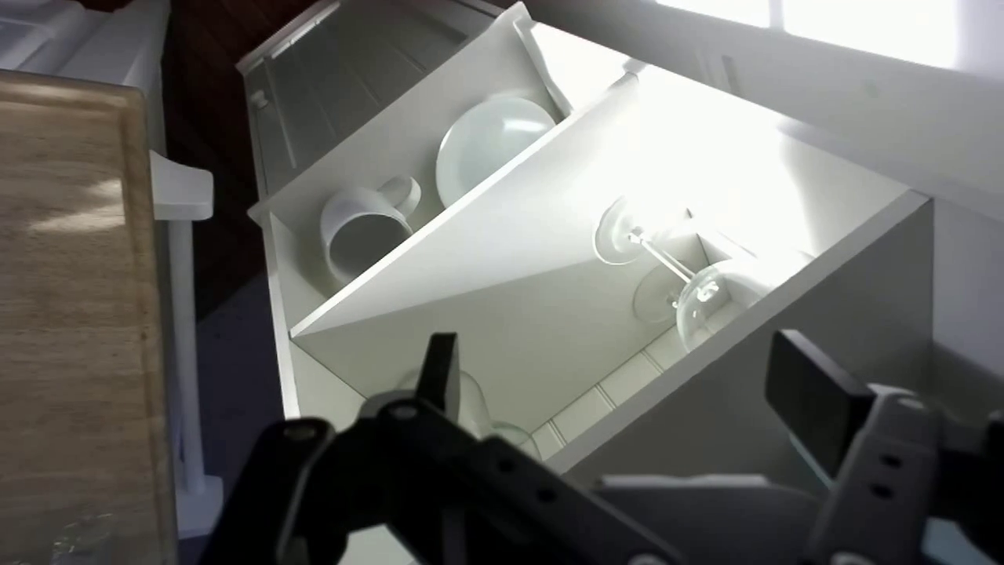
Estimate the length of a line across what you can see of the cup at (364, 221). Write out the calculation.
Real span ≈ 12.8 cm
Endpoints: (323, 252), (416, 183)
Apparent span = √((416 - 323)² + (252 - 183)²) = 116 px
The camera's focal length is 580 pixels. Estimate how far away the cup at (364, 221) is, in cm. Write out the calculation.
Depth = focal length · real span / apparent span = 580 · 12.8 / 116 = 64.0 cm
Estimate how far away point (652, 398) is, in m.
0.267
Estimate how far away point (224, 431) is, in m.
1.809
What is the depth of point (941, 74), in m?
0.462
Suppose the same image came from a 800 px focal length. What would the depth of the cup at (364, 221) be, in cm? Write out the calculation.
Depth = focal length · real span / apparent span = 800 · 12.8 / 116 = 88.3 cm
